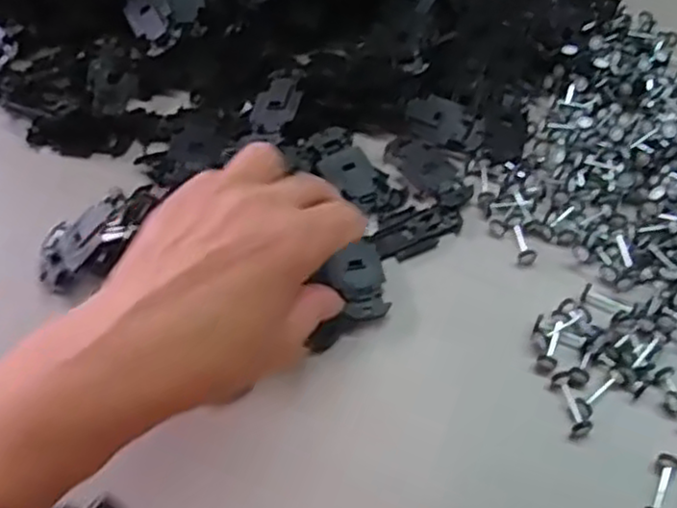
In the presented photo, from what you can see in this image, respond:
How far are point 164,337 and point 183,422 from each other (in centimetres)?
10.3

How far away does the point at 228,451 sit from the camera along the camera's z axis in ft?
1.176

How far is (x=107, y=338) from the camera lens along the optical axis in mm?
262

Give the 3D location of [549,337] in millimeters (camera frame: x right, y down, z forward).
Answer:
(110, 43, 362)

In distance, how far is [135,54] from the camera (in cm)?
48.7

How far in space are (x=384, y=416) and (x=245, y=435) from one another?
2.69 inches

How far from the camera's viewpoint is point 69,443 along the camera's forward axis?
0.836 feet

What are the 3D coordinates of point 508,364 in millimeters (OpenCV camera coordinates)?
(89, 57, 367)

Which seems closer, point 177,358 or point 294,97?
point 177,358

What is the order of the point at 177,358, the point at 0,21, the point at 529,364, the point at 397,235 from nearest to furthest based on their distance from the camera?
1. the point at 177,358
2. the point at 529,364
3. the point at 397,235
4. the point at 0,21

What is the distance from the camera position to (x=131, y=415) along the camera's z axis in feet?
0.864

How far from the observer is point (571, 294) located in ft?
1.245

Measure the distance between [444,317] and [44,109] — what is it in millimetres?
282

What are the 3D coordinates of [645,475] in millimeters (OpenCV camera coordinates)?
(145, 105, 326)

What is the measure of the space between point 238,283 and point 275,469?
0.127m

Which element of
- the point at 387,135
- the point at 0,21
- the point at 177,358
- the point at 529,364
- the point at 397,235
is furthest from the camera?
the point at 0,21

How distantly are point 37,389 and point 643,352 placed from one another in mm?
273

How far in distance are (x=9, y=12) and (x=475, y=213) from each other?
347mm

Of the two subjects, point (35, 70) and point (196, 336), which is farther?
point (35, 70)

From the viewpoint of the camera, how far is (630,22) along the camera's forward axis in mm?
498

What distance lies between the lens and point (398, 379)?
37.3cm

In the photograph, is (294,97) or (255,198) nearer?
(255,198)

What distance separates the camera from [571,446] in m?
0.342
